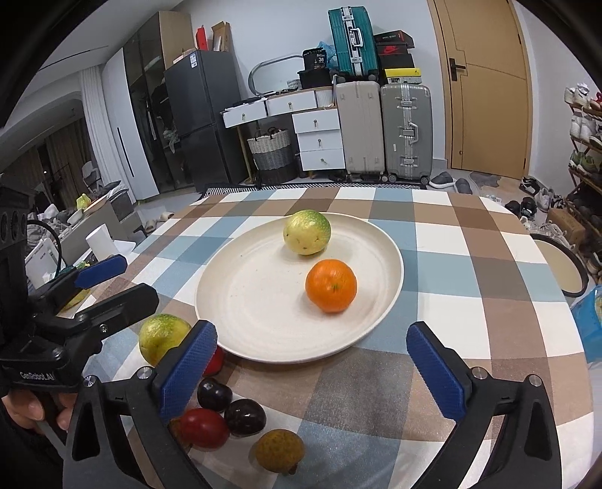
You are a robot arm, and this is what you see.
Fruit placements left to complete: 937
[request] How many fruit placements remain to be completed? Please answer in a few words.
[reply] 937 fruit placements
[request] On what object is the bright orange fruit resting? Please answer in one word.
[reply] Plate
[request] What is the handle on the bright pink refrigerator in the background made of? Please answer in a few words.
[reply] The refrigerator is dark grey, not pink.
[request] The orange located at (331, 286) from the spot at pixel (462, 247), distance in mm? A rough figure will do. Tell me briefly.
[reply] Best guess: 191 millimetres.
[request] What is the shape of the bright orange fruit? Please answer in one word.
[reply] Round
